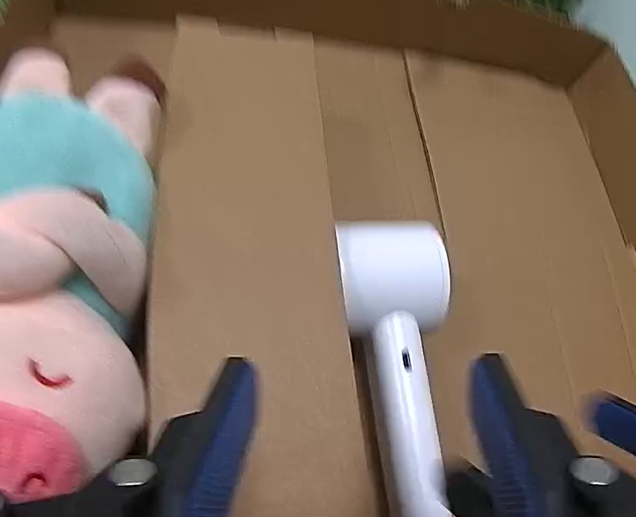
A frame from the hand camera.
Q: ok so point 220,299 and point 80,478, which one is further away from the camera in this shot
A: point 220,299
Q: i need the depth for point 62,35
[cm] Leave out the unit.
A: 34.6
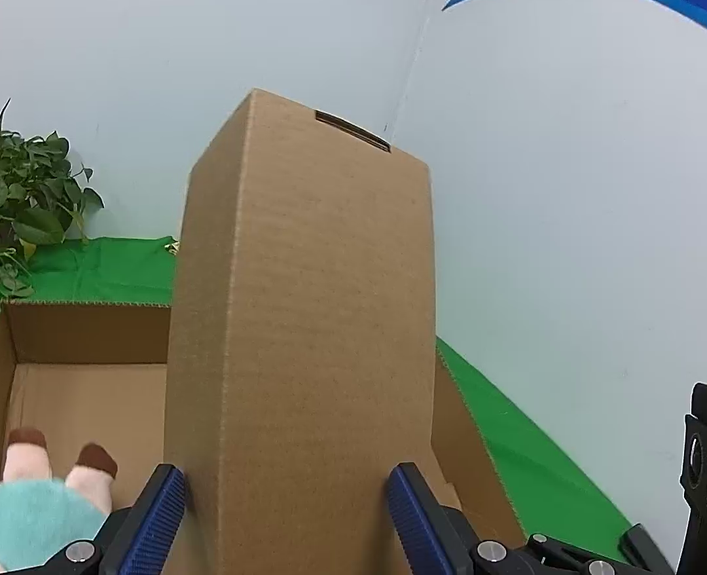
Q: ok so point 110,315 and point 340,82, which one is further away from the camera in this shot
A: point 340,82
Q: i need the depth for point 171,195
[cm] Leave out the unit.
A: 121.2
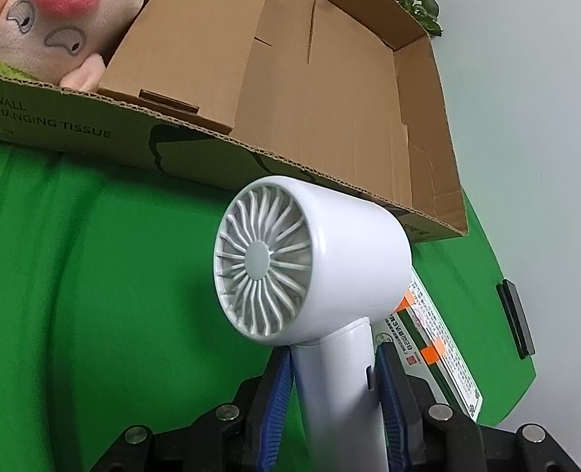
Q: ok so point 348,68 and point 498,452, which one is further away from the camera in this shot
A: point 348,68
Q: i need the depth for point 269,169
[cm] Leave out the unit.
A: 18.4
